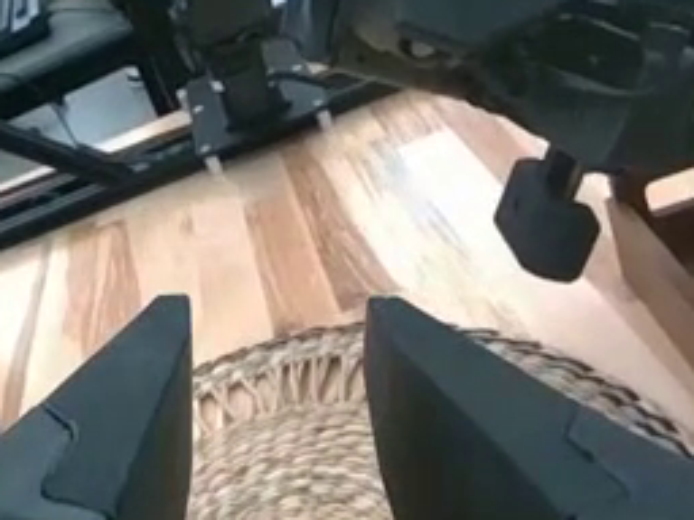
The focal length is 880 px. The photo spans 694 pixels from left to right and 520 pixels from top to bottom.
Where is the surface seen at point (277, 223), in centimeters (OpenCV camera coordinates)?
(-5.4, -2.8, 66.7)

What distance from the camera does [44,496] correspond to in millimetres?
60

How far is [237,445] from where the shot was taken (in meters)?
0.472

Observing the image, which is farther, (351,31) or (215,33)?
(215,33)

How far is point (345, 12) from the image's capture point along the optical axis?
13.32 inches

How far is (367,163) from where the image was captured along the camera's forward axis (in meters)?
0.703

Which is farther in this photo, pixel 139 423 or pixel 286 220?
pixel 286 220

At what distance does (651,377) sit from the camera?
0.437 m

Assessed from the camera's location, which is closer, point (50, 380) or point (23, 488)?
point (23, 488)

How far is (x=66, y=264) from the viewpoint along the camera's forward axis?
2.368 ft

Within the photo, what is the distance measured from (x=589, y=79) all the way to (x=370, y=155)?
0.385m

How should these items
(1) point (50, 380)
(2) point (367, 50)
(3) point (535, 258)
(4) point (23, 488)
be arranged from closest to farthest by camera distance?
(4) point (23, 488) → (2) point (367, 50) → (3) point (535, 258) → (1) point (50, 380)

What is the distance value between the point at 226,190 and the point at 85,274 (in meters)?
0.137

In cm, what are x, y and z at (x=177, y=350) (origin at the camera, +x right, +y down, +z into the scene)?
(-1.7, 0.9, 8.9)

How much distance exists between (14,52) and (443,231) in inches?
31.47

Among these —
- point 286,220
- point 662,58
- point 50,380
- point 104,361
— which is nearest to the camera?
point 104,361

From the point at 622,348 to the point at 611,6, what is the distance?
0.190 metres

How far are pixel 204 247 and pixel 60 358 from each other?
0.454 ft

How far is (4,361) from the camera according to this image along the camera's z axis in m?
0.621

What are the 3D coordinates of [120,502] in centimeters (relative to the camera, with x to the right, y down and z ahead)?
(-1.6, 1.7, 6.2)

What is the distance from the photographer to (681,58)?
319mm

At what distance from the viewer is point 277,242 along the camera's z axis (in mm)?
643

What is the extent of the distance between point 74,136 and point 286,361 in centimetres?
72.5
